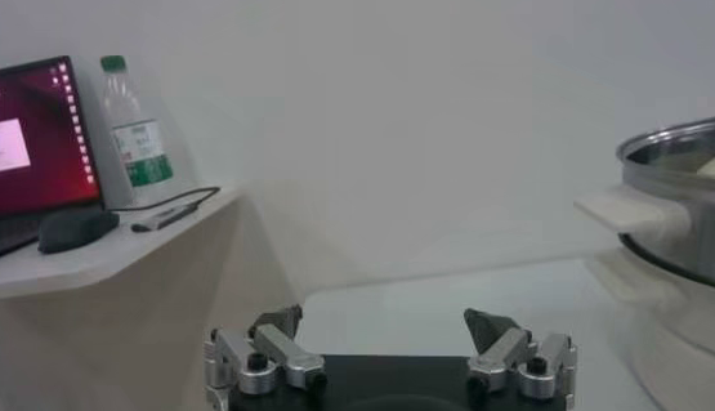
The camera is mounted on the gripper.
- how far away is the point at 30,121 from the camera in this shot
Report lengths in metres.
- 0.739 metres
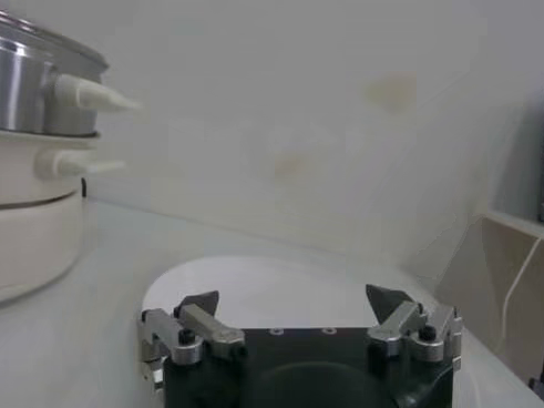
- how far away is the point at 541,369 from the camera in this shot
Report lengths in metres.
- 0.504 metres
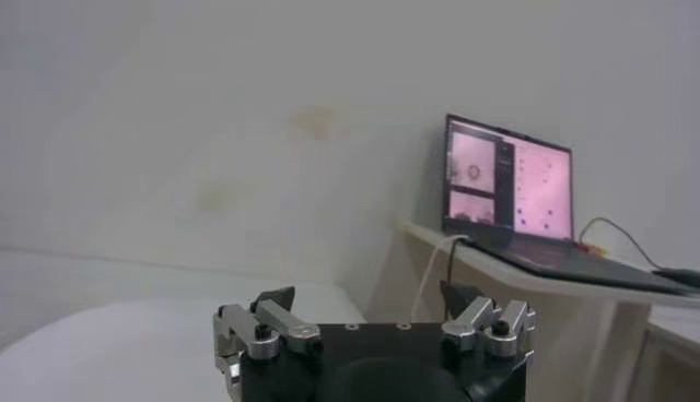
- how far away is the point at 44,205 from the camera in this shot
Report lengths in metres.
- 0.605 metres
